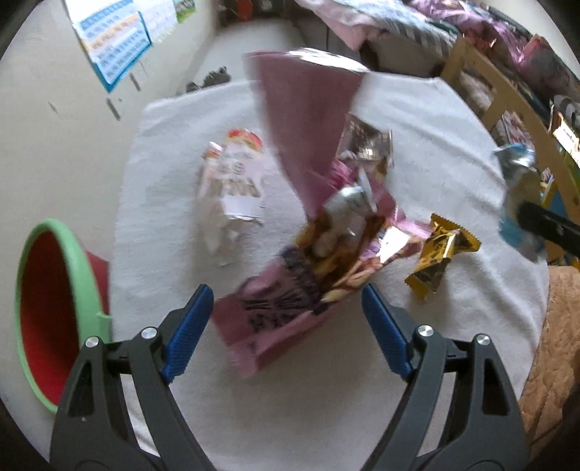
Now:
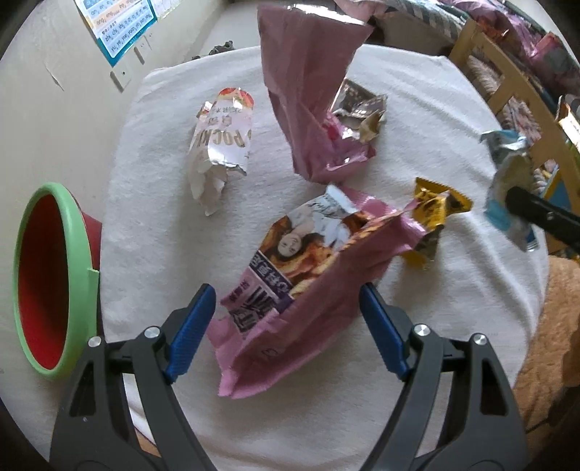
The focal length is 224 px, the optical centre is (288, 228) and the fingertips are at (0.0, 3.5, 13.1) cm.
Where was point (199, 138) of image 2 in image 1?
[212, 187]
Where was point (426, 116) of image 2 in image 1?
[428, 147]
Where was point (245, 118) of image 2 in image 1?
[256, 164]
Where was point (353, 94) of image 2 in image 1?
[360, 132]
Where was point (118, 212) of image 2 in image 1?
[127, 257]
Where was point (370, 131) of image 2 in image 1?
[378, 172]
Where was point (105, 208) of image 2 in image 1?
[113, 252]
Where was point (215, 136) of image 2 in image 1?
[229, 187]
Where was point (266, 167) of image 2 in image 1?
[280, 214]
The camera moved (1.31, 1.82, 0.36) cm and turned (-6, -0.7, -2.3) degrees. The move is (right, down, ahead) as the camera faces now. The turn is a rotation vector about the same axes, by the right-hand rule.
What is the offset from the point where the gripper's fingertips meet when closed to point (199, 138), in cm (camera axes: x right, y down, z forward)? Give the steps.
In image 1: (212, 187)
Lens distortion: too large to triangulate
Depth ~ 13.9 cm
Right of the camera ~ -6.2 cm
Down from the camera ~ -6.3 cm
Offset = (right, down, depth) - fingertips = (-6.2, -6.3, 13.9) - (0.0, 3.5, 13.1) = (-6.2, -9.8, 0.8) cm
Between the fingers? no
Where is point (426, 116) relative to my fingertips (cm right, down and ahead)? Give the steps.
In image 1: (428, 147)
Lens distortion: too large to triangulate
Depth ~ 19.3 cm
Right of the camera ~ 15.5 cm
Down from the camera ~ -12.6 cm
Offset = (right, down, depth) - fingertips = (15.5, -12.6, 19.3) - (0.0, 3.5, 13.1) = (15.5, -16.1, 6.2) cm
Between the fingers? no
